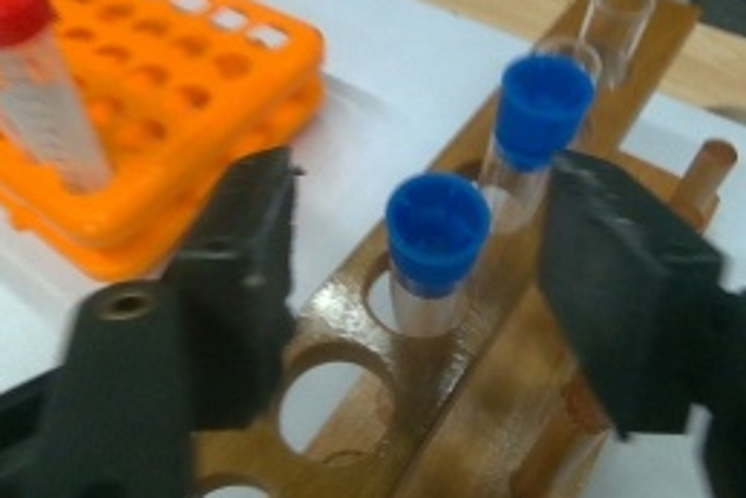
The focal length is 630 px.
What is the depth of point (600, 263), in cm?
7.9
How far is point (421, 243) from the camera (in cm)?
10.4
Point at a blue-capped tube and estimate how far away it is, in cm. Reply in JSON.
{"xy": [436, 205], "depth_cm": 10.2}
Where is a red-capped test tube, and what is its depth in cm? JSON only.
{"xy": [4, 7], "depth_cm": 14.6}
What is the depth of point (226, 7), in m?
0.269
